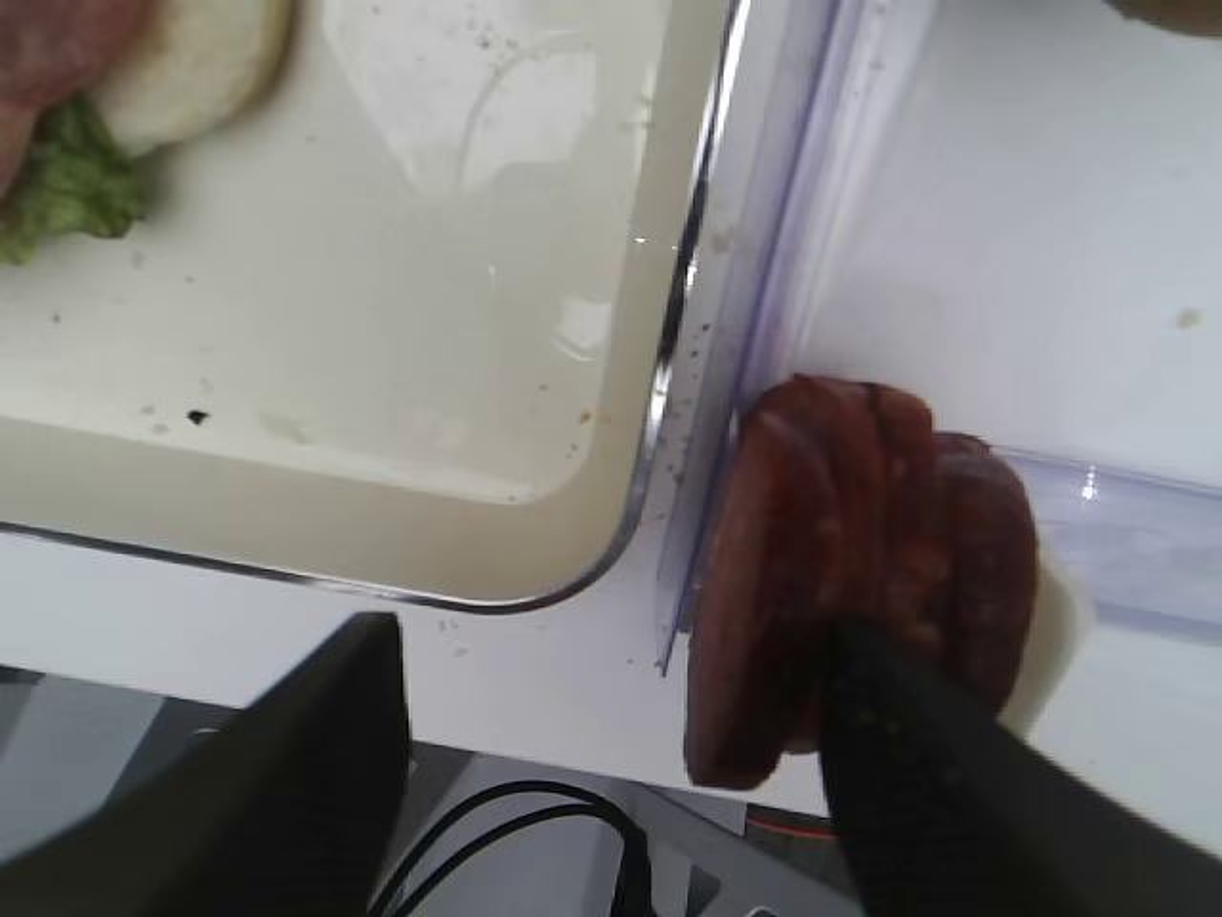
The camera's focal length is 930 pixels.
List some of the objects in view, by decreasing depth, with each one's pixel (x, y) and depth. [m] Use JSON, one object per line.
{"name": "white tray", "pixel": [394, 325], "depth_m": 0.180}
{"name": "clear plastic container", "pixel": [1005, 214], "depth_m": 0.167}
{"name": "green lettuce", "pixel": [73, 178], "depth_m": 0.151}
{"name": "white bread bun", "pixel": [193, 65], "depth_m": 0.149}
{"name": "brown round object", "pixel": [837, 413], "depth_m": 0.139}
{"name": "brown round object", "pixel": [50, 50], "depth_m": 0.138}
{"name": "brown round object", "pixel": [991, 530], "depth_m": 0.133}
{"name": "brown round object", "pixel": [917, 564], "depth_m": 0.129}
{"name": "brown round object", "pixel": [772, 570], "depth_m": 0.119}

